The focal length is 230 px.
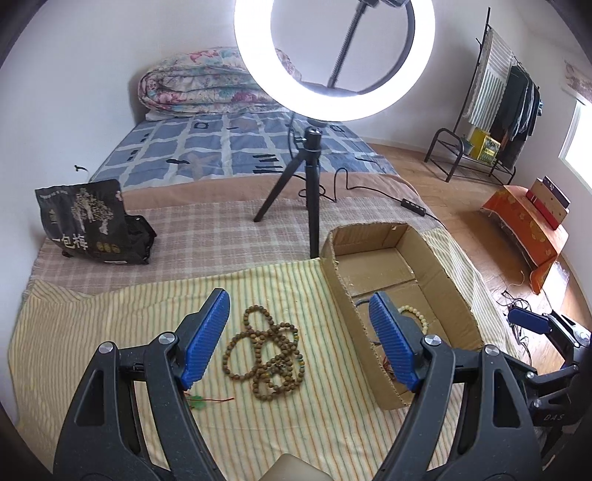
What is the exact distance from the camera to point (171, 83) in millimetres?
710

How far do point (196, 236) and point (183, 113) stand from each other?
2.609 ft

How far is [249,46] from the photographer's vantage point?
0.151 meters

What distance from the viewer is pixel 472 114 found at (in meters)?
1.244

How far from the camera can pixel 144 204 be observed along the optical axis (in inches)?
15.76

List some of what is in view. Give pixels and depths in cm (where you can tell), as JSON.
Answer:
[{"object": "tangled brown bead strand", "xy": [265, 357]}, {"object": "striped cloth", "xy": [111, 333]}, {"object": "small red-and-green charm", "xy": [202, 402], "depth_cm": 18.9}, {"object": "cardboard box", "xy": [348, 311], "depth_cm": 26.5}, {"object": "pale bead bracelet", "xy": [414, 312]}]

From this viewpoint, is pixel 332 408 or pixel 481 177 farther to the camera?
pixel 481 177

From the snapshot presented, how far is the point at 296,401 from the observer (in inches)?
8.25

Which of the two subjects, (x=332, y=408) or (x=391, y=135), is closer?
(x=332, y=408)

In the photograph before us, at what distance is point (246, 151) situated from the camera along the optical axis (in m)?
0.653

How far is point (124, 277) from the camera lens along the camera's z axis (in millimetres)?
279

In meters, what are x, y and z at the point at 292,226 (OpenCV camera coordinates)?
(-0.008, -0.012, 0.417)

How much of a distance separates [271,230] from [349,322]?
0.211 m

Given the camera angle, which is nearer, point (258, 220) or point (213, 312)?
point (213, 312)

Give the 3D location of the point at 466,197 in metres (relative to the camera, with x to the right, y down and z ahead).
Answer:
(1.356, -0.285, 1.438)

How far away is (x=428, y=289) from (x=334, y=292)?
0.548ft

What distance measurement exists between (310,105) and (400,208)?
38.5 cm

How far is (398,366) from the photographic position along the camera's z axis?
0.228ft
